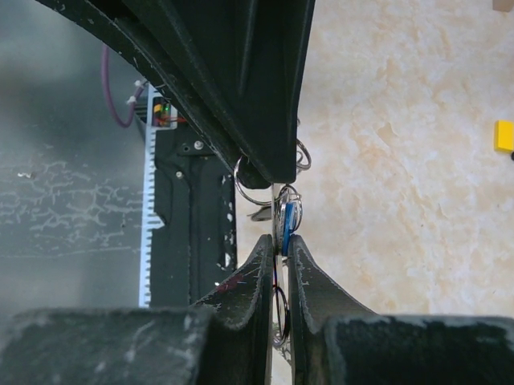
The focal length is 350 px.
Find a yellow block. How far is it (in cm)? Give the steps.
Pixel: (503, 132)
Endpoints: (503, 120), (503, 151)
Apparent size = 151 − 120 = 31 px
True size ≈ 5.1 cm
Depth = focal length × true size / apparent size = 350 × 5.1 / 31 = 57.6 cm
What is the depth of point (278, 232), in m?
0.139
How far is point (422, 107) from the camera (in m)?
0.568
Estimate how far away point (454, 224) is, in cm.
51.4
